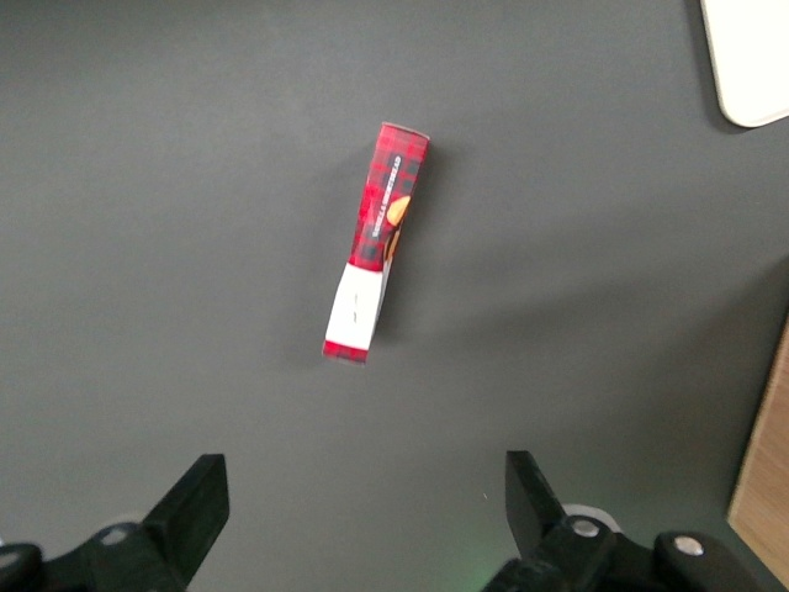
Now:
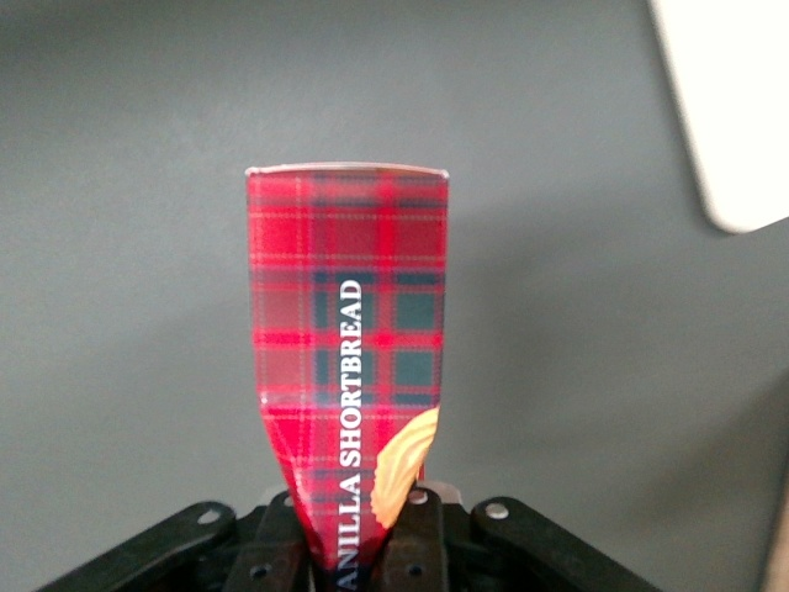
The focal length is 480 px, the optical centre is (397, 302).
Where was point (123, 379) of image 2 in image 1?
[209, 238]
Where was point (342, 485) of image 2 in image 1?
moved
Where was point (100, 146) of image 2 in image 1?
[203, 32]
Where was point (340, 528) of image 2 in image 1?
moved
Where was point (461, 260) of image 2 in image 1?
[498, 147]
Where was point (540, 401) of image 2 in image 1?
[557, 277]
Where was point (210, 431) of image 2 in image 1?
[277, 287]
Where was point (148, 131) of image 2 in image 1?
[243, 21]
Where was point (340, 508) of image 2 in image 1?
moved
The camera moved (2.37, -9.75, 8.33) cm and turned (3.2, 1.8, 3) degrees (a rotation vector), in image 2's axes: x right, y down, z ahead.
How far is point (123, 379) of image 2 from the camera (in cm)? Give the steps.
Same point in image 1: (209, 238)
Lens distortion: small
Without the rotation = (209, 238) rotated by (-3.2, -1.8, -3) degrees = (190, 275)
Shift in y = 275 - 379 = -104 px
Pixels from centre = 275 - 302 = -27 px
Depth = (focal length · move down - pixels from centre · move ahead) / shift = (480 · (-9.75) - (-27) · 8.33) / (-104) = (-4680 - (-224.91)) / (-104) = -4455.09 / (-104) = 42.8 cm
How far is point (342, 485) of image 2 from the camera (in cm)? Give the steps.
Same point in image 1: it moved, so can't triangulate
Depth ≈ 10.9 cm
